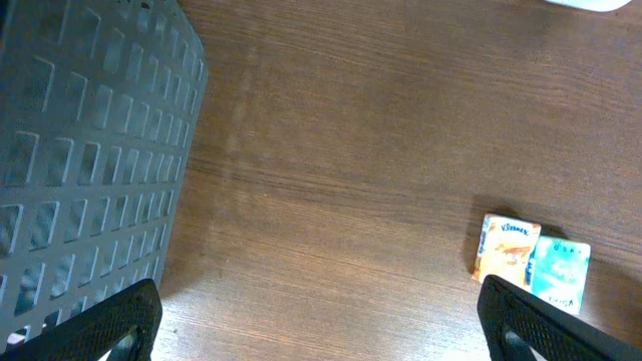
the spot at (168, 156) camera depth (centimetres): 32.3
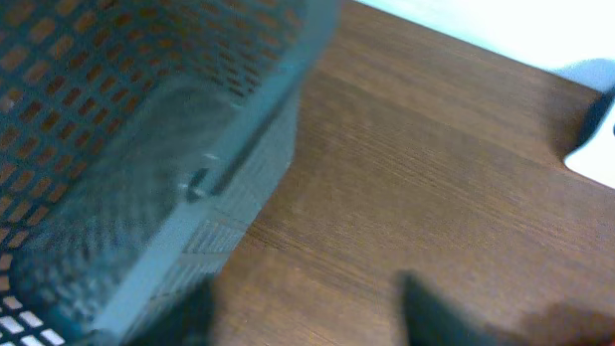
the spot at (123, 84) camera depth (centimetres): 41.8
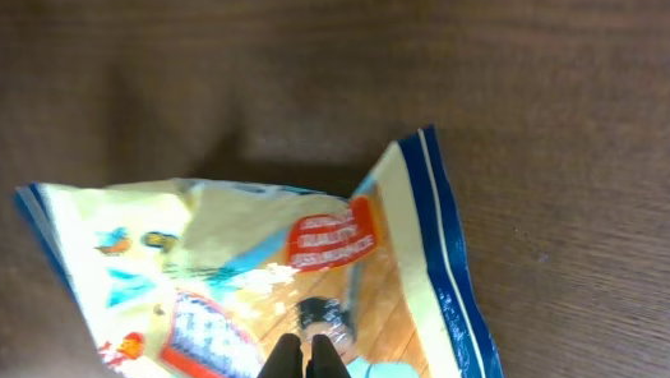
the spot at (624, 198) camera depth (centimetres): 13.2
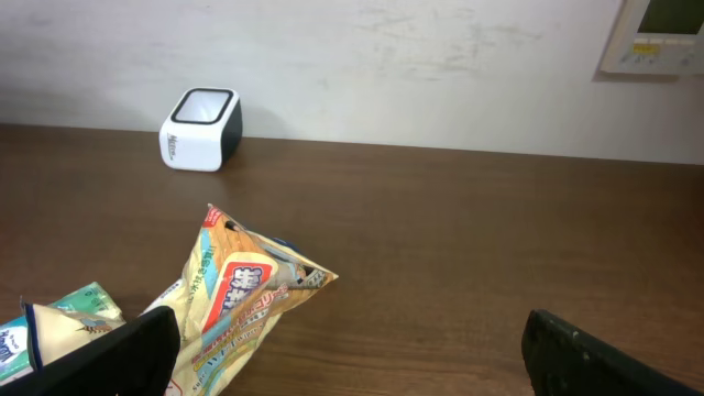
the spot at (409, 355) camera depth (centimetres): 27.0
